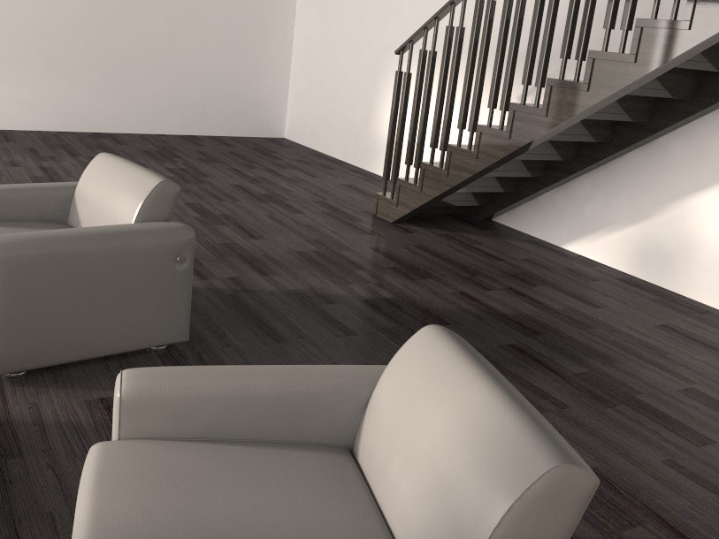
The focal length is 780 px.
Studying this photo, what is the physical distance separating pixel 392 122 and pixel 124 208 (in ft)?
10.0

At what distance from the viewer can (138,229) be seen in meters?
3.06

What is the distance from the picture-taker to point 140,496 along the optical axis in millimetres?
1613

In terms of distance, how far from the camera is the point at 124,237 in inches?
118

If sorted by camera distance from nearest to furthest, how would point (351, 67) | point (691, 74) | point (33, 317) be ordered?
point (33, 317), point (691, 74), point (351, 67)

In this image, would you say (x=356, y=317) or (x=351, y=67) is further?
(x=351, y=67)

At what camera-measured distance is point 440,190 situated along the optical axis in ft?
17.8

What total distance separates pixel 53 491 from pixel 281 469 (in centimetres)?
88

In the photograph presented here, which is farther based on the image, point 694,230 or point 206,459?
point 694,230

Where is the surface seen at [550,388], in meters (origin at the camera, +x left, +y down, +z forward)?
(-0.81, 0.51, 3.41)

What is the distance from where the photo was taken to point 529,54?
463 cm

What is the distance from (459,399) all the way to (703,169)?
380 cm

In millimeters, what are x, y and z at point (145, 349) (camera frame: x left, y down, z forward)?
(902, 337, 3286)

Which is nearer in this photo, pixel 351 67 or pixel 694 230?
pixel 694 230

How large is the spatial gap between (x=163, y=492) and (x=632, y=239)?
14.2ft

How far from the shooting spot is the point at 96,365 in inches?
122

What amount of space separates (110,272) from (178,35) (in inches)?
251

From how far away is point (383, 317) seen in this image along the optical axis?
3991mm

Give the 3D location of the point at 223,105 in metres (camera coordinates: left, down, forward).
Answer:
(1.62, -1.95, 9.20)

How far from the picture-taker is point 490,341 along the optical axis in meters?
3.85

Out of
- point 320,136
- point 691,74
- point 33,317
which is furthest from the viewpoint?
point 320,136

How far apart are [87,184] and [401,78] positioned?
2963 mm

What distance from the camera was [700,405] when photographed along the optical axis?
11.3ft
